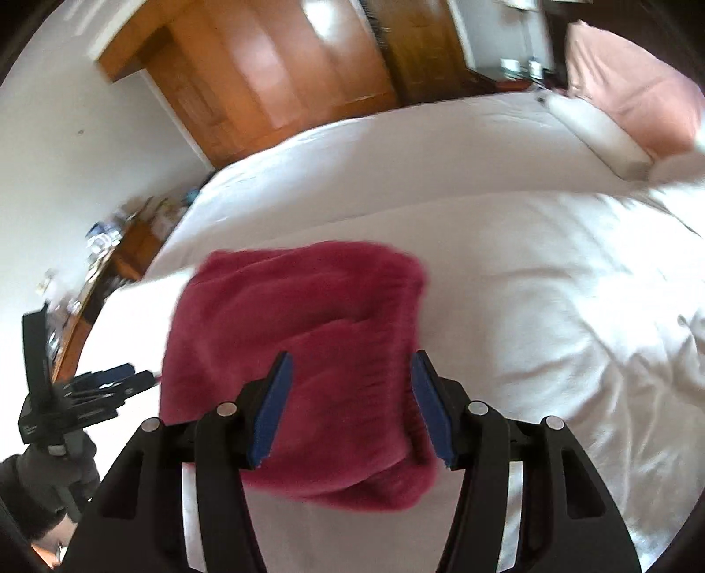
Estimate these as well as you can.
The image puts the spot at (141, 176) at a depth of 2.22 metres.
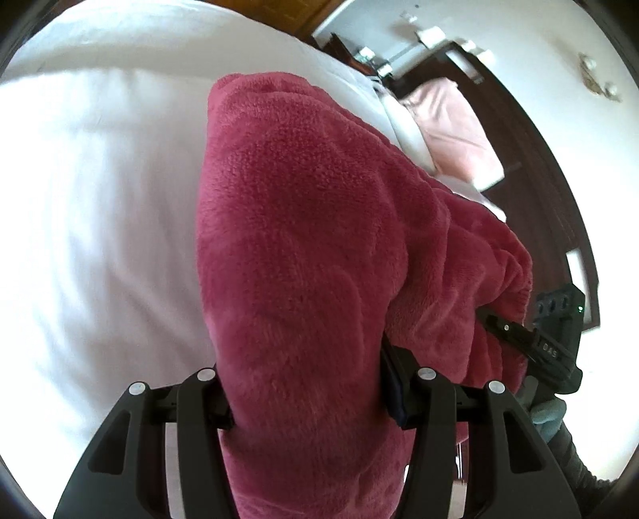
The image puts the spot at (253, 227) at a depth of 0.08 metres.
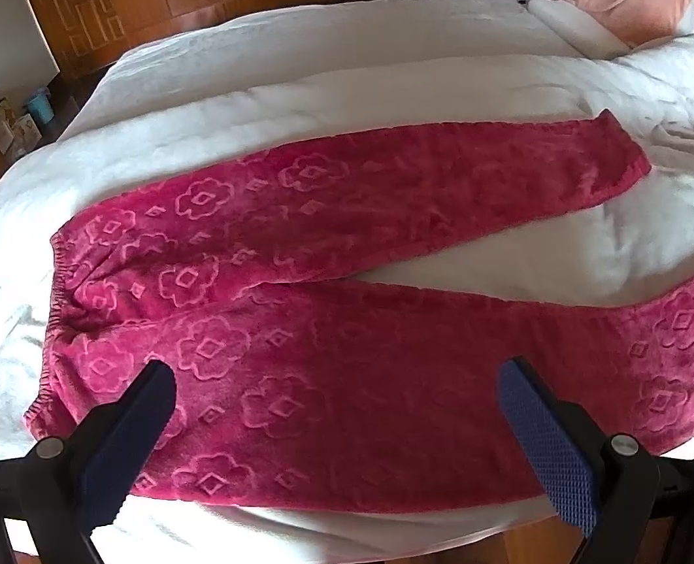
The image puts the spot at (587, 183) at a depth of 0.47 metres.
